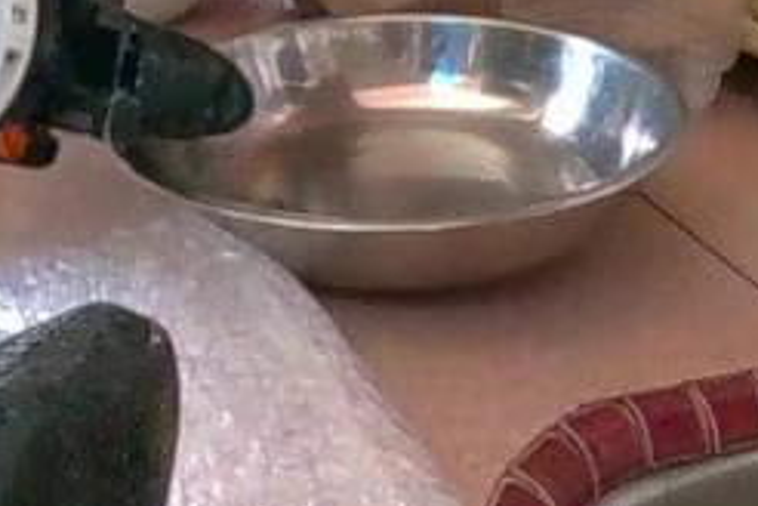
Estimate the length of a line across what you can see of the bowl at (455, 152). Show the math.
True size ~ 14.3 cm
Edges: (134, 152), (670, 152)
Size in the image = 670 - 134 = 536 px
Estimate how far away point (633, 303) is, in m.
0.344
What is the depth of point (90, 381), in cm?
8.5
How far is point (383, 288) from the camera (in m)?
0.324
